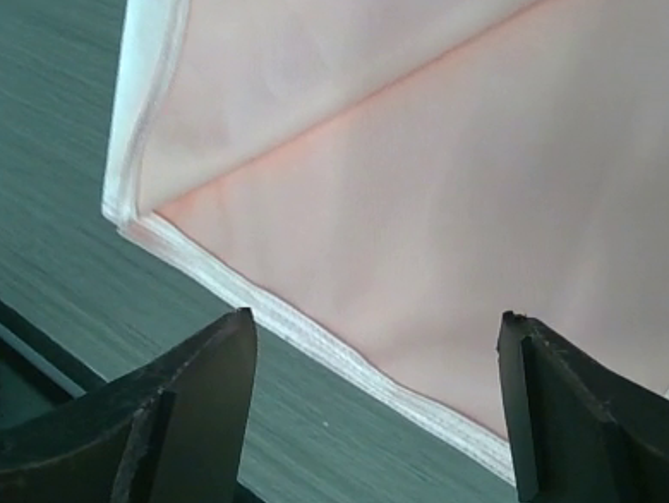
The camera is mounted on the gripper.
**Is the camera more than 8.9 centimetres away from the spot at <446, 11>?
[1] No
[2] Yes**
2

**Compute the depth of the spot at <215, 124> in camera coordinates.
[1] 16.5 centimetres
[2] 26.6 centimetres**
2

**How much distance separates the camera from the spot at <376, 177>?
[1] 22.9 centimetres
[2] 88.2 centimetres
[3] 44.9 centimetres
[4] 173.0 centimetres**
1

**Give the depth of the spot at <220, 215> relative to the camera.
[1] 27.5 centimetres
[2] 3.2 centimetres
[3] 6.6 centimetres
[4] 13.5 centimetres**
1

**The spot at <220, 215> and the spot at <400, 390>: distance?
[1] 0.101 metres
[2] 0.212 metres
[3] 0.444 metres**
1

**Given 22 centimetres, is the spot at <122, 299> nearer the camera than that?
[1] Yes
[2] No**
2

